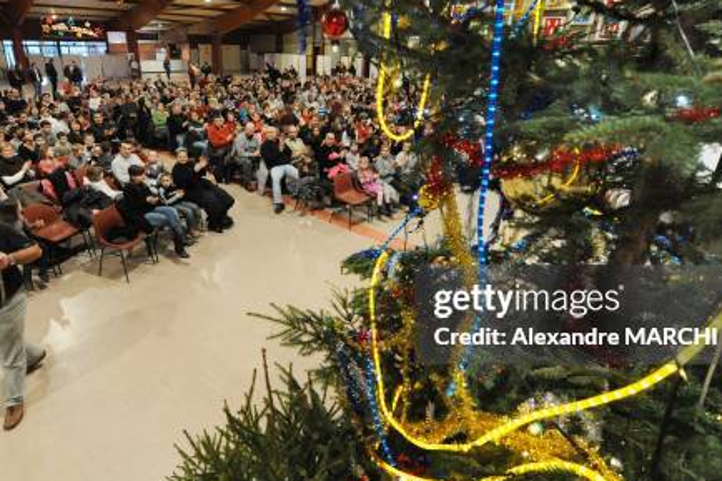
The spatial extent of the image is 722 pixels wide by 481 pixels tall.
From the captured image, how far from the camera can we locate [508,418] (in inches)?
44.1

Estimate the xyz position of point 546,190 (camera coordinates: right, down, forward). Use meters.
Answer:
(0.56, -0.16, 1.36)

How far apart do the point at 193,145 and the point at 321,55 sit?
15063 mm

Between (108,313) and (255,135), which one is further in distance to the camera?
(255,135)

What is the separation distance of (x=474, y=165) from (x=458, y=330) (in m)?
0.44

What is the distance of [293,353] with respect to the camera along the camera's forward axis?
328 centimetres

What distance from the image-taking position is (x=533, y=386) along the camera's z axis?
4.21 ft

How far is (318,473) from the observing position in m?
1.34

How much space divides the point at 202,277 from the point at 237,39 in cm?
2489

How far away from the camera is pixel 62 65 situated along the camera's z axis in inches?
738

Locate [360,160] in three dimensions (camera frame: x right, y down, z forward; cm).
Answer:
(-4, -116, 599)

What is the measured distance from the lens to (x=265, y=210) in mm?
5996

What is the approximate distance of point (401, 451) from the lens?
1.42m

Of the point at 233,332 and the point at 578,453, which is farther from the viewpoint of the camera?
the point at 233,332

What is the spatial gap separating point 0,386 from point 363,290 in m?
2.84

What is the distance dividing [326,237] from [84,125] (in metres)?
5.58

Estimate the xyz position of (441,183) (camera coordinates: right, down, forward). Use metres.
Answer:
(0.20, -0.15, 1.08)

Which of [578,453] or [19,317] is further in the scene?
[19,317]

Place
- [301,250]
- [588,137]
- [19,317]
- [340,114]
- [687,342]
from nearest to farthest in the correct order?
[588,137]
[687,342]
[19,317]
[301,250]
[340,114]

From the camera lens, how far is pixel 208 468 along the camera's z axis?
1.65 metres

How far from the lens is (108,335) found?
132 inches

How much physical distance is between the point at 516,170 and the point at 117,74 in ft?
81.9

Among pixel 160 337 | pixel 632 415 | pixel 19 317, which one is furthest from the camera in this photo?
pixel 160 337
